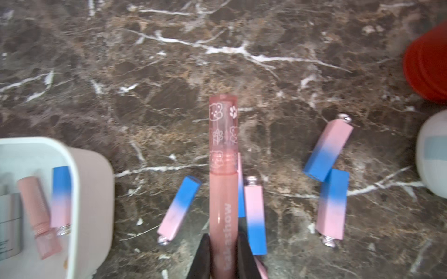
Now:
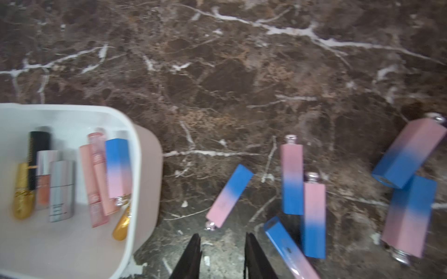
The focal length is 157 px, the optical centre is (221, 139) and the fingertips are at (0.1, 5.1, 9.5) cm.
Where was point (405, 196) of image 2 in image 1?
[327, 188]
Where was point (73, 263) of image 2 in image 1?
out of view
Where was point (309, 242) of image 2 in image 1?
[252, 241]
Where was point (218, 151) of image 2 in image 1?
[169, 165]
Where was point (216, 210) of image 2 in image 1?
[167, 224]
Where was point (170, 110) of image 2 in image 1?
[120, 131]
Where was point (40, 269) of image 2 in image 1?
out of view
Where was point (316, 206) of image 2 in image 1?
[255, 207]
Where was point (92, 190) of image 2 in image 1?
[39, 221]
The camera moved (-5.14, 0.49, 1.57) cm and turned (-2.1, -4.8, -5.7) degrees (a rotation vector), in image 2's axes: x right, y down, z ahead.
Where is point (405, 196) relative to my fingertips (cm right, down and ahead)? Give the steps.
In image 1: (327, 188)
Lens distortion: small
With the camera's turn undone = (327, 188) rotated by (2.1, 4.8, 5.7) degrees = (340, 196)
Parallax in x = 340 − 405 = -65 px
Pixels from centre = 340 − 221 = 119 px
Depth = (focal length × move right − pixels from centre × move ahead) / parallax = (157 × (-5.14) − 119 × 1.57) / (-65) = (-806.98 − 186.83) / (-65) = -993.81 / (-65) = 15.3 cm
Right of the camera ≈ 18.0 cm
Down from the camera ≈ 5.2 cm
From the fingertips = (right, down, depth) − fingertips = (18.0, 5.2, 15.3) − (0.1, 5.1, 9.5) = (17.9, 0.1, 5.8) cm
If I closed now, would that point be between the fingertips? no
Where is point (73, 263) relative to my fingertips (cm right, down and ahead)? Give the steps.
In image 1: out of view, so can't triangulate
Depth by eye ≈ 17.2 cm
Right of the camera ≈ -16.3 cm
Down from the camera ≈ 12.7 cm
From the fingertips = (right, down, depth) − fingertips = (-16.3, 12.7, 17.2) − (0.1, 5.1, 9.5) = (-16.4, 7.6, 7.7) cm
If I closed now, would that point be between the fingertips? no
